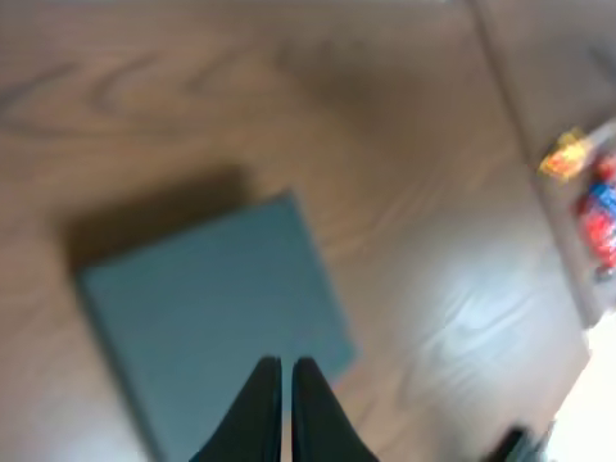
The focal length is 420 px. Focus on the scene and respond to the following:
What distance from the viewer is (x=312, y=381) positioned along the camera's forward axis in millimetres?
79

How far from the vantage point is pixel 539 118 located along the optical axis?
943 mm

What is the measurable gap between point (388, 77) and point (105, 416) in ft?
1.925

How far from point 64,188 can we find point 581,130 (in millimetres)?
1166

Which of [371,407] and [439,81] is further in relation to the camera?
[439,81]

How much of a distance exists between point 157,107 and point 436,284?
1.510 feet

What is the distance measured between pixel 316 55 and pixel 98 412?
1.630 feet

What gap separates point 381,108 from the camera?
635mm

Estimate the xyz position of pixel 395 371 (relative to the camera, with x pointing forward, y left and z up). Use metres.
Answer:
(0.557, -0.115, -0.186)

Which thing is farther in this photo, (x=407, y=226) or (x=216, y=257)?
(x=407, y=226)

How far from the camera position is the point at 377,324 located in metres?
0.553

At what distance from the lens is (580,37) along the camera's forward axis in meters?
1.188

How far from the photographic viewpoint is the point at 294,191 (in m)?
0.511

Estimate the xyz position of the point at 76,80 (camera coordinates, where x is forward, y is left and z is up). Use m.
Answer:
(0.381, 0.220, 0.143)

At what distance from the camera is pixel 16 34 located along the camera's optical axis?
1.173 ft

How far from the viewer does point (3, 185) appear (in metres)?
0.332

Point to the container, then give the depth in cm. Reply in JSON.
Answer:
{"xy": [211, 322], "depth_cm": 33.3}

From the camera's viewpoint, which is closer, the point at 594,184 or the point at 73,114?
the point at 73,114
